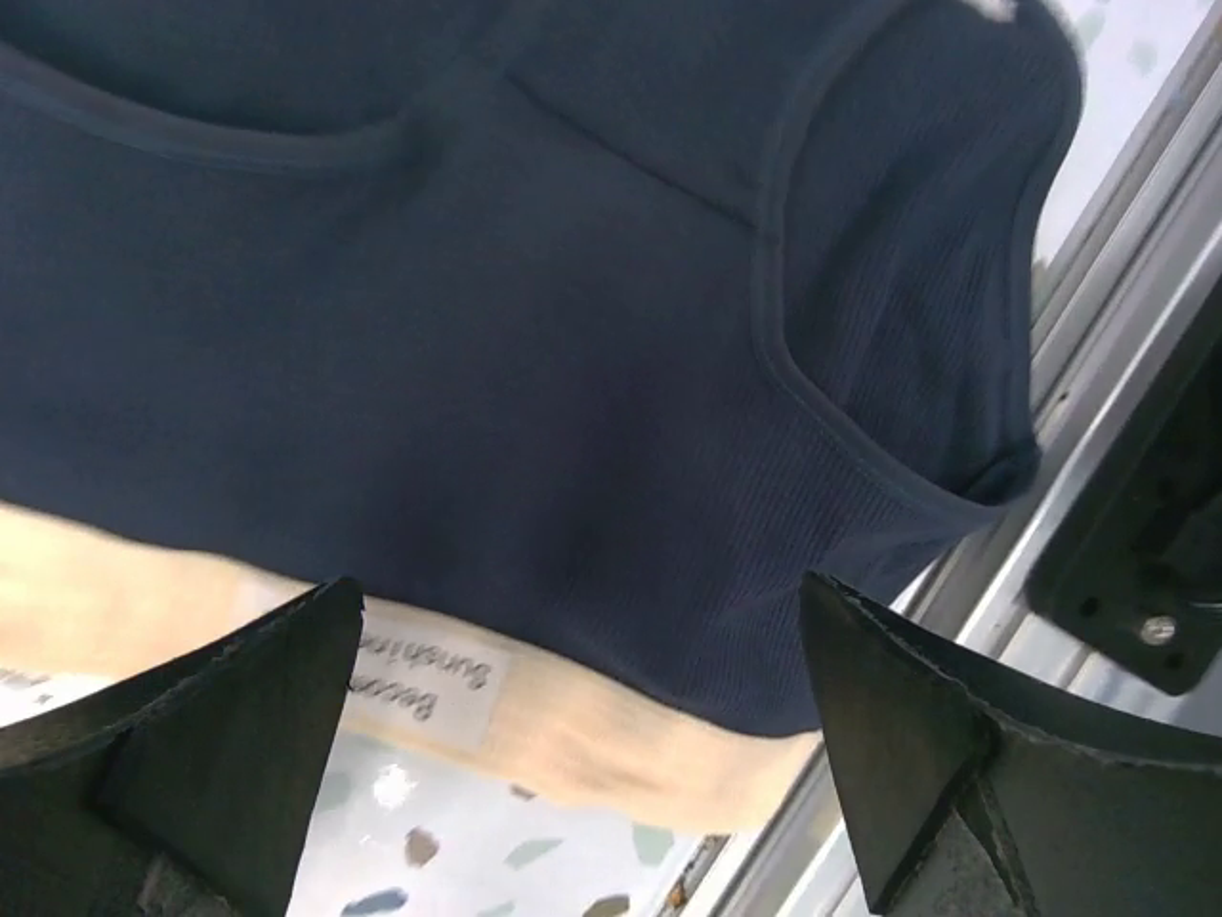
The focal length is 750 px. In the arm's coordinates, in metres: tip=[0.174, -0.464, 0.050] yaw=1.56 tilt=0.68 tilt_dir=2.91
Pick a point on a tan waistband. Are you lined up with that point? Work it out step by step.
Tan waistband: at (96, 602)
Going straight down, the gripper lands at: (561, 537)
Error right in the picture: about -0.106 m
Error up in the picture: about -0.011 m
Picture right, in the arm's axes = (cos(yaw), sin(yaw)) = (cos(1.56), sin(1.56)) = (0.011, 1.000)
Picture up, in the arm's axes = (-sin(yaw), cos(yaw)) = (-1.000, 0.011)
Move = error right * picture right + error up * picture up = -0.106 * (0.011, 1.000) + (-0.011) * (-1.000, 0.011) = (0.010, -0.106) m
New position = tip + move = (0.174, -0.464) + (0.010, -0.106) = (0.184, -0.570) m
Length of the move = sqrt(0.010^2 + (-0.106)^2) = 0.106 m
Lined up (within 0.02 m)? 0.106 >= 0.02, so no
